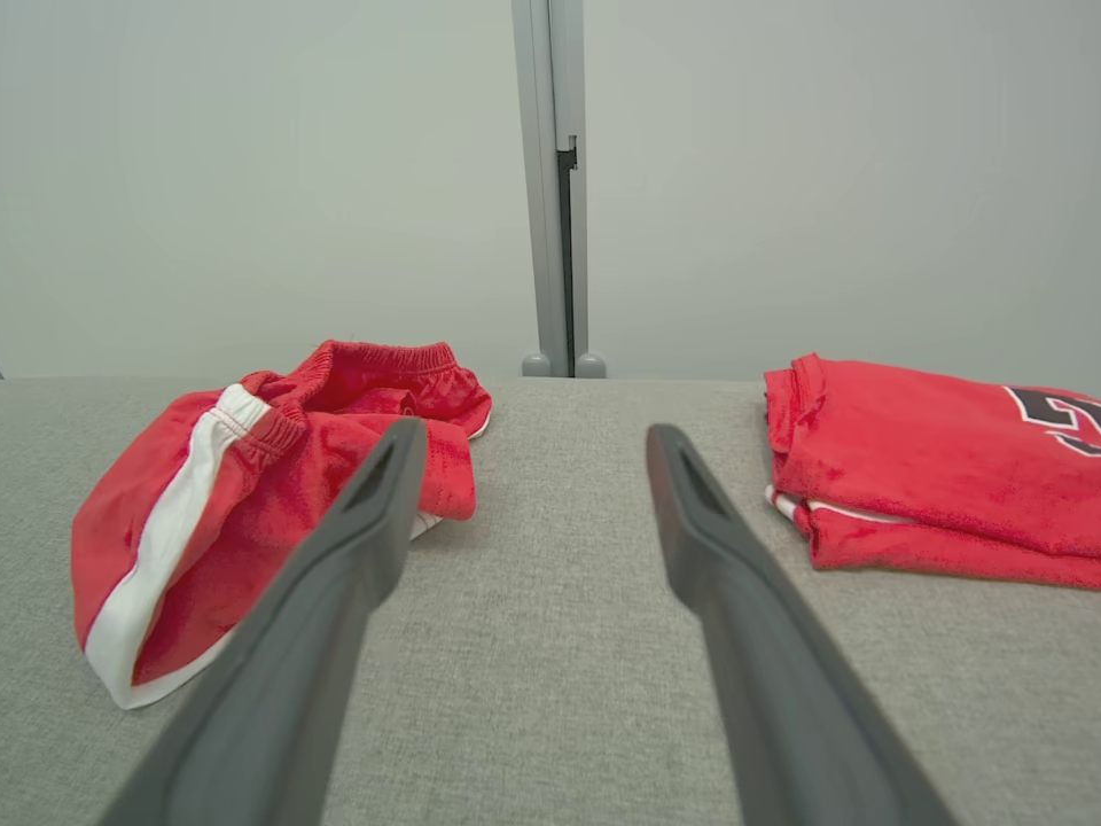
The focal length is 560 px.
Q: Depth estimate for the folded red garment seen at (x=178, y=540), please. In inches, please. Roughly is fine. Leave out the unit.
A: 8
